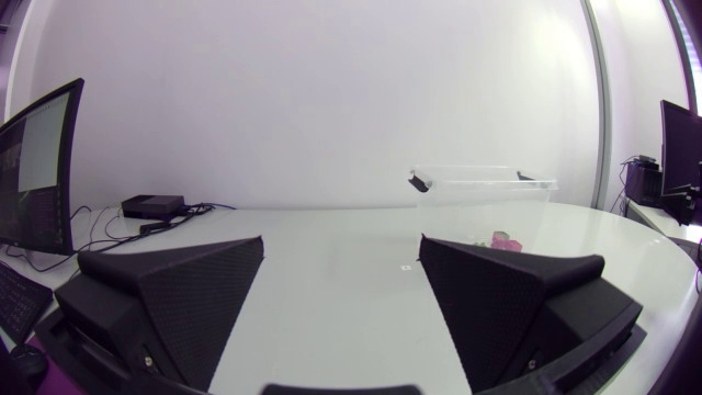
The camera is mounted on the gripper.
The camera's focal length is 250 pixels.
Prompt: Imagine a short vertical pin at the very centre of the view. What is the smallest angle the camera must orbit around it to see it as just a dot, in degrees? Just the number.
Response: 75

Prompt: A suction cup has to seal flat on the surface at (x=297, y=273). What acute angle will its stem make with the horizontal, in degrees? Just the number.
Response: 90

